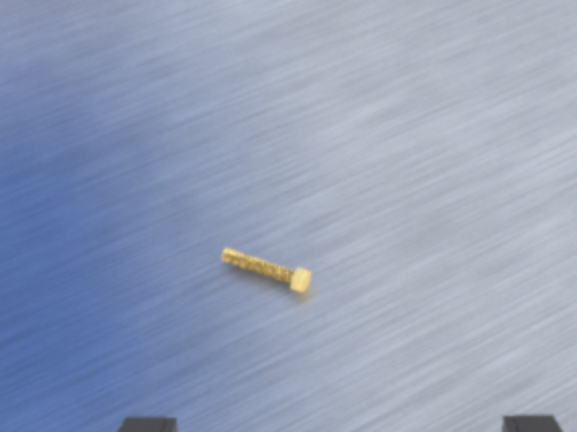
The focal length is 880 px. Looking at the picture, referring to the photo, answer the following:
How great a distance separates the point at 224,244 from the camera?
0.873ft

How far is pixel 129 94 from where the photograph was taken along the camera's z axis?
31.2 cm

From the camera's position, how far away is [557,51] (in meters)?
0.302

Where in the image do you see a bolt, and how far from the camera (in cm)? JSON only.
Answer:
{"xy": [269, 268], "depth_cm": 25.3}

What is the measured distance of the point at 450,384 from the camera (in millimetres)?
229

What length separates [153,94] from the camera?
1.018 ft
